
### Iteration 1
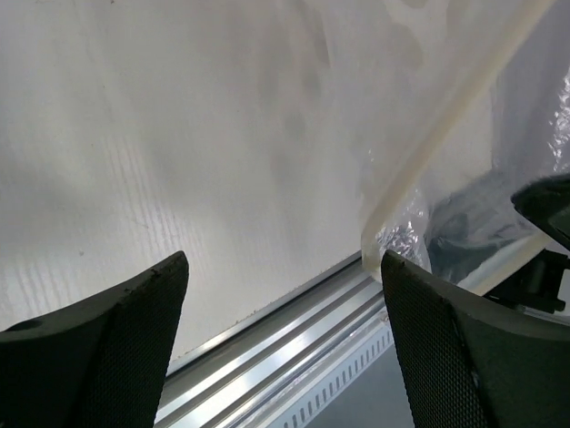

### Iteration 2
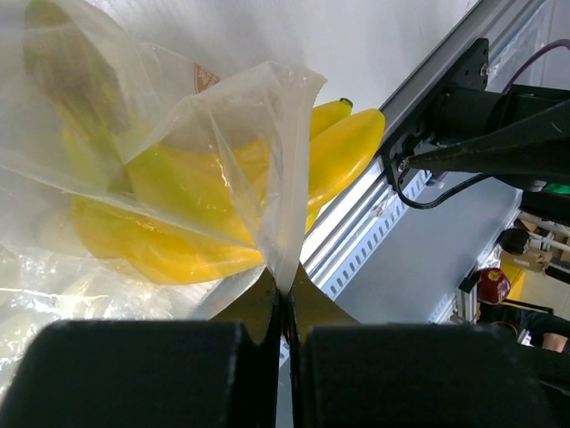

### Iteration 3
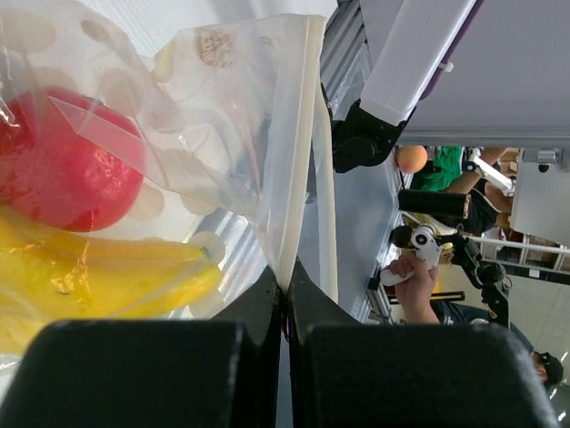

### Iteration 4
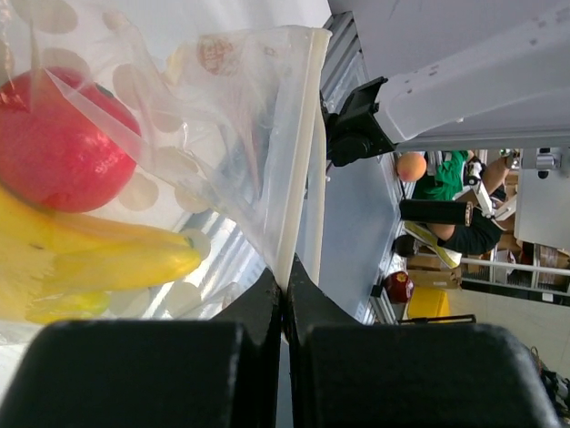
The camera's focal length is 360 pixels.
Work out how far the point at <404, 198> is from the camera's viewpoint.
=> About 1016 mm
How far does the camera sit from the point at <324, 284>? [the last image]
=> About 617 mm
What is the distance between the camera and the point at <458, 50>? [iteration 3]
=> About 613 mm
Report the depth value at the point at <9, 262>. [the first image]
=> About 178 mm
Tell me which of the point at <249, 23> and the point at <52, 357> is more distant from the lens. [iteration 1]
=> The point at <249, 23>
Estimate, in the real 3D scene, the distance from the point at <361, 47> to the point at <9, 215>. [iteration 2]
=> About 261 mm
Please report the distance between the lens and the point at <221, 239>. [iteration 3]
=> About 391 mm
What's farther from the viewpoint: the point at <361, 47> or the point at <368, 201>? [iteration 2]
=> The point at <368, 201>
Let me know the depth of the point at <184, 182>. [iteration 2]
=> About 195 mm
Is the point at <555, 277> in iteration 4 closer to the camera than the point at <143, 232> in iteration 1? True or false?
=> False
